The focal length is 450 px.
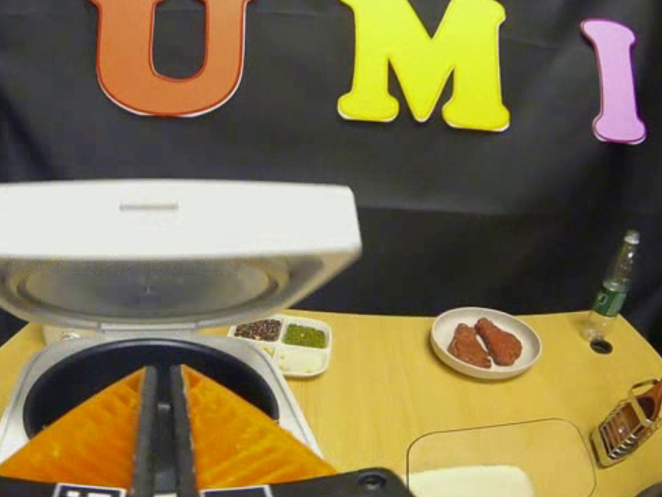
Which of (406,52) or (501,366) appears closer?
(501,366)

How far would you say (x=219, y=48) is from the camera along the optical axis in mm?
637

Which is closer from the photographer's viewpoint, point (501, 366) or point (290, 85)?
point (501, 366)

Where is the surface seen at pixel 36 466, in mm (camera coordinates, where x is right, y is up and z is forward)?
(-64, -66, 78)

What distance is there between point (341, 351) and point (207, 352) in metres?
0.313

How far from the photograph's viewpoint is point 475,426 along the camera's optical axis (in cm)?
49.3

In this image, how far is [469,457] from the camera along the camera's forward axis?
0.438 m

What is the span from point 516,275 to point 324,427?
0.567 m

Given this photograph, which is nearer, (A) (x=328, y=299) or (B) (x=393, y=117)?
(B) (x=393, y=117)

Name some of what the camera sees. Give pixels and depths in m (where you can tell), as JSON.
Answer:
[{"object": "rice cooker", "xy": [144, 238]}, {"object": "counter", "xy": [375, 394], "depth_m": 0.545}, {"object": "small divided dish", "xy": [282, 334], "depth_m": 0.642}, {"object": "wire chopstick holder", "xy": [621, 427]}, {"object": "green-labelled bottle", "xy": [610, 285]}]

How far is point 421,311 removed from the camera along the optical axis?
866 millimetres

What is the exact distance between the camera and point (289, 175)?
2.410 feet

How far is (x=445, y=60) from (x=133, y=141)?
577 millimetres

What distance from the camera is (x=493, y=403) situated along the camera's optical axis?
539mm

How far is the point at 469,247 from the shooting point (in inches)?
32.34

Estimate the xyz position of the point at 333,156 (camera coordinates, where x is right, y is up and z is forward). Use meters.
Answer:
(0.007, 0.174, 0.734)

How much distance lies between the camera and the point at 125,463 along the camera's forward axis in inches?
3.56

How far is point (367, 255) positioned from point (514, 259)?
318 mm
